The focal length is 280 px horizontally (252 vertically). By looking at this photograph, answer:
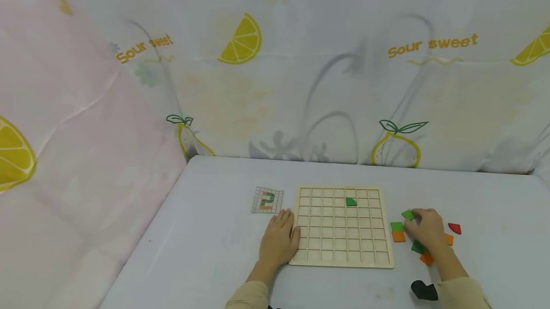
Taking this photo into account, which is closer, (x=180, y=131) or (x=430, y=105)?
(x=430, y=105)

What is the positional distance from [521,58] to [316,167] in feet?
1.709

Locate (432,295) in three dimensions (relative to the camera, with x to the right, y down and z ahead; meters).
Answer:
(0.266, 0.267, 0.442)

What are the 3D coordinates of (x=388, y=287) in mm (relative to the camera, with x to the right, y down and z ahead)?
(216, 282, 510)

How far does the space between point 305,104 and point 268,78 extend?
0.343ft

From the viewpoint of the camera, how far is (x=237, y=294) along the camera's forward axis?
47.4cm

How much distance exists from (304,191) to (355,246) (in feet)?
0.625

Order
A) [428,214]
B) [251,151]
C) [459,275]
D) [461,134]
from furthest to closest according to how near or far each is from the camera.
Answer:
[251,151] > [461,134] > [428,214] > [459,275]

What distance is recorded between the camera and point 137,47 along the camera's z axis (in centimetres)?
63.7

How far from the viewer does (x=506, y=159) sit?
628 millimetres

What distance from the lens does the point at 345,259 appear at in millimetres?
563

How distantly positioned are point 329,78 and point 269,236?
390mm

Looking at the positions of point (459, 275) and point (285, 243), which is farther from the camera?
point (285, 243)

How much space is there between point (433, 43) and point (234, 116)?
483 mm

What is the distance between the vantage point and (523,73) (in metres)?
0.466

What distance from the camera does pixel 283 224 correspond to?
615 mm

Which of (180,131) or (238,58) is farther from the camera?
(180,131)

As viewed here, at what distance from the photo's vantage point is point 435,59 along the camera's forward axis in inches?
19.14

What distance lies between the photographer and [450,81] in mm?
514

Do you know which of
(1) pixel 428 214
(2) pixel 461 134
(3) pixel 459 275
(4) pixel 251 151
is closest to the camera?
(3) pixel 459 275

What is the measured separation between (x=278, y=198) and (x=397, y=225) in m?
0.291

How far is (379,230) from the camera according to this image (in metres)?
0.590

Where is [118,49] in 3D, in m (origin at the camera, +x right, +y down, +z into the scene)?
(-0.320, -0.244, 0.625)
